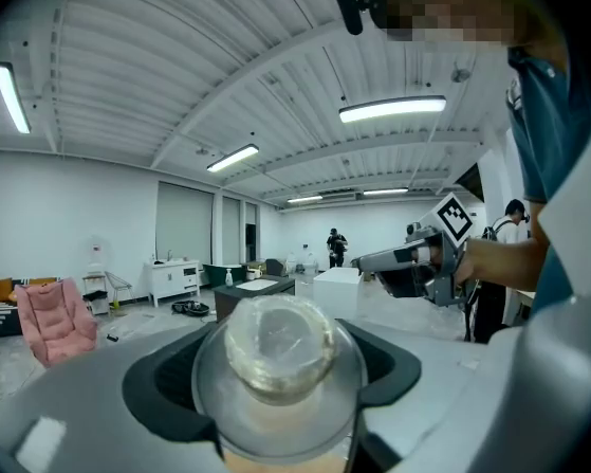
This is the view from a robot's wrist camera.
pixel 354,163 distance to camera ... 341.1 centimetres
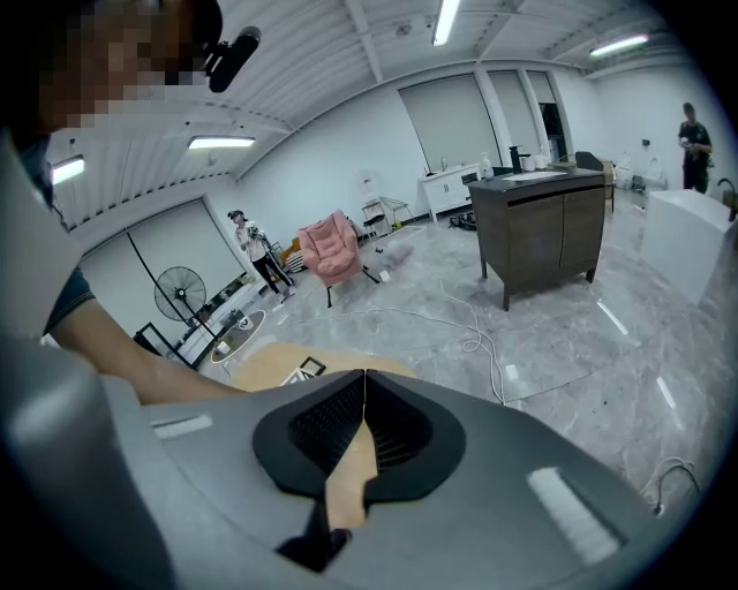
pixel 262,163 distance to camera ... 305.8 centimetres
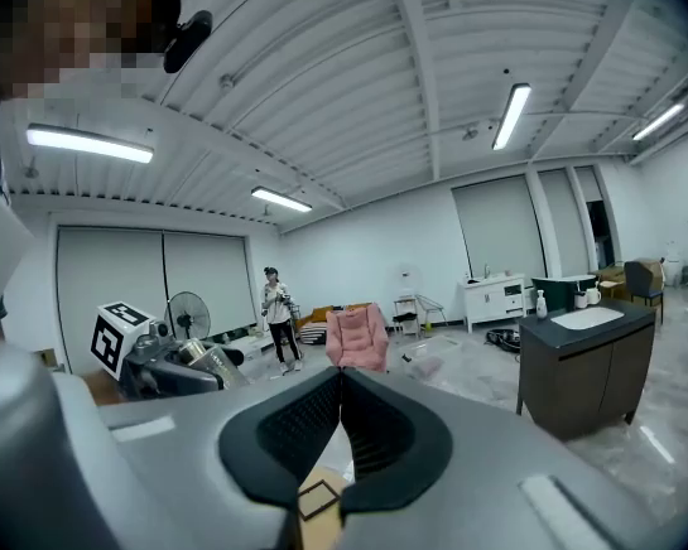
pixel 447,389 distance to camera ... 153.3 centimetres
